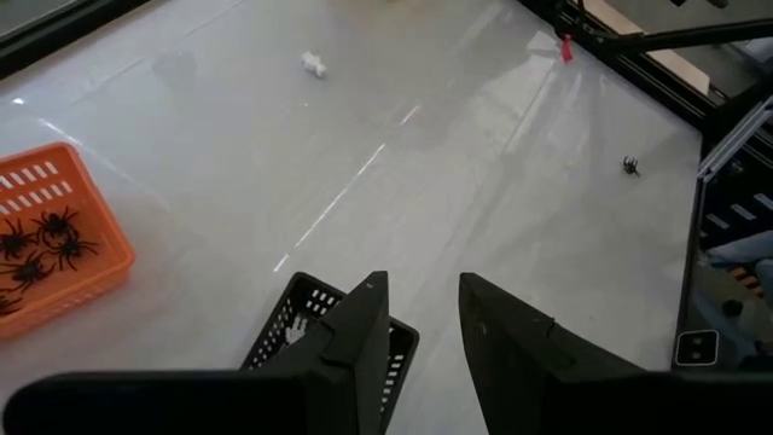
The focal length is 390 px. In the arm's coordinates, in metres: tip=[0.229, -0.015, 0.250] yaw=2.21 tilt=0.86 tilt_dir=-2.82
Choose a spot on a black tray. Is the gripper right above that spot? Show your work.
Black tray: at (309, 296)
Where the gripper would land: (301, 371)
Error right in the picture: about -0.002 m
Error up in the picture: about 0.055 m
Picture right, in the arm's axes = (cos(yaw), sin(yaw)) = (cos(2.21), sin(2.21)) = (-0.597, 0.803)
Picture up, in the arm's axes = (-sin(yaw), cos(yaw)) = (-0.803, -0.597)
Move = error right * picture right + error up * picture up = -0.002 * (-0.597, 0.803) + 0.055 * (-0.803, -0.597) = (-0.043, -0.034) m
New position = tip + move = (0.229, -0.015) + (-0.043, -0.034) = (0.186, -0.049) m
Distance to move = sqrt((-0.043)^2 + (-0.034)^2) = 0.055 m
Lined up (within 0.02 m)? 0.055 >= 0.02, so no
